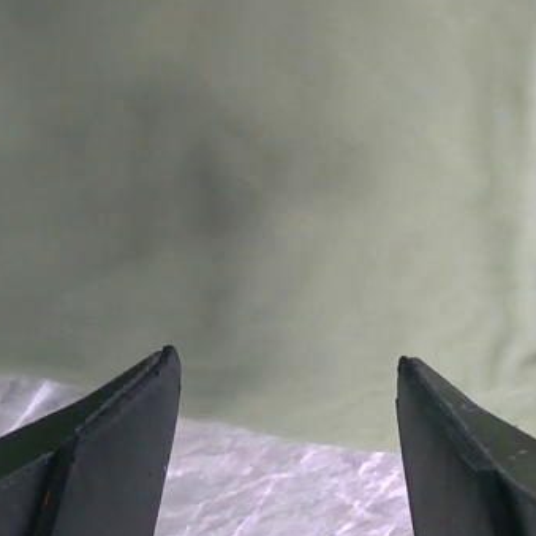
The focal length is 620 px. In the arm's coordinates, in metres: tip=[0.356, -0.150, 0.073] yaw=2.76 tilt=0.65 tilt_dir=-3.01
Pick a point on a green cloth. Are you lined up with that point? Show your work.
Green cloth: pixel (272, 143)
Spot straight below the gripper: (185, 260)
Gap right in the image ≈ 0.030 m
Gap up in the image ≈ 0.033 m
Image right, in the arm's axes = (cos(yaw), sin(yaw)) = (cos(2.76), sin(2.76)) = (-0.928, 0.372)
Image up, in the arm's axes = (-sin(yaw), cos(yaw)) = (-0.372, -0.928)
Move = gap right × image right + gap up × image up = 0.030 × (-0.928, 0.372) + 0.033 × (-0.372, -0.928) = (-0.040, -0.019) m
Goal = tip + move = (0.356, -0.150) + (-0.040, -0.019) = (0.316, -0.169) m
Length of the move = √((-0.040)² + (-0.019)²) = 0.044 m
Lined up (within 0.02 m)? 0.044 ≥ 0.02, so no
